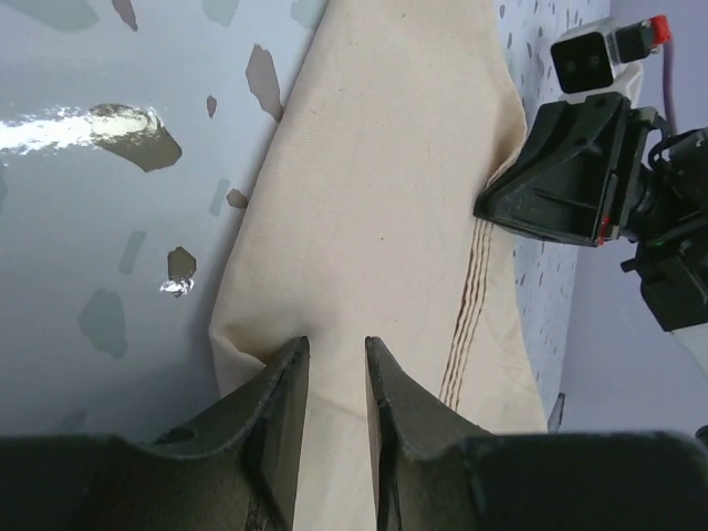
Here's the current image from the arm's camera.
the spot at pixel x=576, y=420 z-depth (centimetres)	89.8
depth of the spot at pixel x=427, y=210 (centimetres)	21.8
the spot at pixel x=439, y=289 camera depth (centimetres)	25.0
